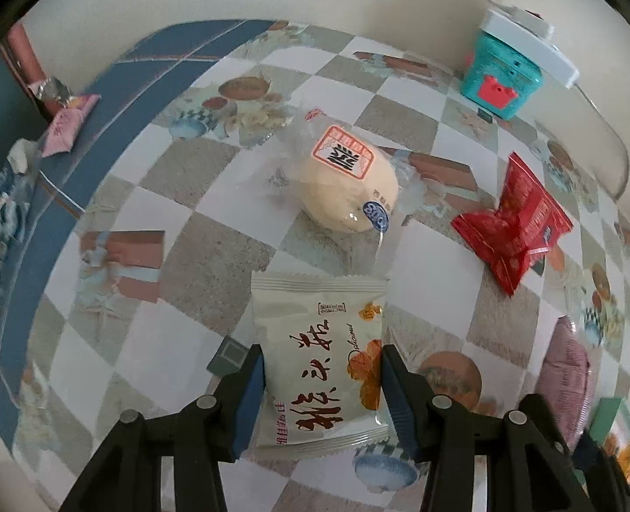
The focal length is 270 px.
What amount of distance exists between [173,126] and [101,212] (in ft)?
0.323

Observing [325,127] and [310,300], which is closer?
[310,300]

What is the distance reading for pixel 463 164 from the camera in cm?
19.6

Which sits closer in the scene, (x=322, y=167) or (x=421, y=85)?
(x=322, y=167)

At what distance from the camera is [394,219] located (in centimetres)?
17.3

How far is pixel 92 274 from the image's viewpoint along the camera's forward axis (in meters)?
0.151

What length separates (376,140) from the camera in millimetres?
197

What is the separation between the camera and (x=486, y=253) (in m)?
0.162

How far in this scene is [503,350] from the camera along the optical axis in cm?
14.4

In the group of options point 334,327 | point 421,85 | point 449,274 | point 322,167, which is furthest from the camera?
point 421,85

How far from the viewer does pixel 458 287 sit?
0.519 ft

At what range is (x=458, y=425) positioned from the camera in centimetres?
5.6

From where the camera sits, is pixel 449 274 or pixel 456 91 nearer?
pixel 449 274

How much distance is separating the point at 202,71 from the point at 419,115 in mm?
237

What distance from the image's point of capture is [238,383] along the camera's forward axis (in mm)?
82

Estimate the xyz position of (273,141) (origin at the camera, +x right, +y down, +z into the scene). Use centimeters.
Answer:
(-3.2, -8.9, 19.2)

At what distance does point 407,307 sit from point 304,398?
3.38 inches

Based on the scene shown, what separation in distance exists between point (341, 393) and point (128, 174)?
0.745ft

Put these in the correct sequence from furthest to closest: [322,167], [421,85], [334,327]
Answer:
[421,85] → [322,167] → [334,327]

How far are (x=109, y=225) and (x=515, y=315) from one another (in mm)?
315

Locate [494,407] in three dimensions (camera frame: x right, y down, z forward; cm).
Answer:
(12.2, 9.9, 13.0)

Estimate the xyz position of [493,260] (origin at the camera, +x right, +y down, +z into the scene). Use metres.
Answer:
(0.125, 0.000, 0.159)

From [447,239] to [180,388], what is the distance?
197mm
